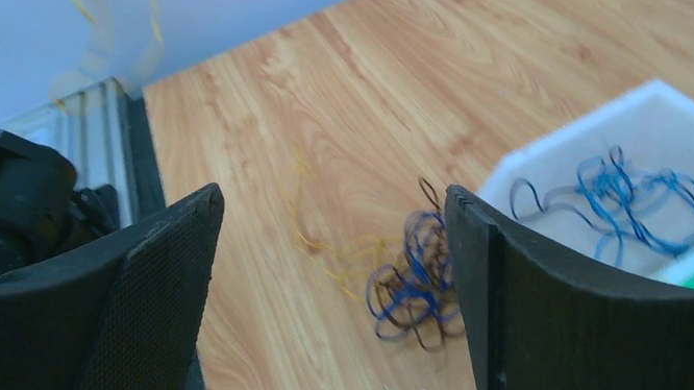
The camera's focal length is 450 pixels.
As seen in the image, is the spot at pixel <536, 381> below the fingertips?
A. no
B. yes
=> B.
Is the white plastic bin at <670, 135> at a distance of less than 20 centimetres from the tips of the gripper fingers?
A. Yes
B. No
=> B.
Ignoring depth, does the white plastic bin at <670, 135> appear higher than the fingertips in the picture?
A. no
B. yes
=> B.
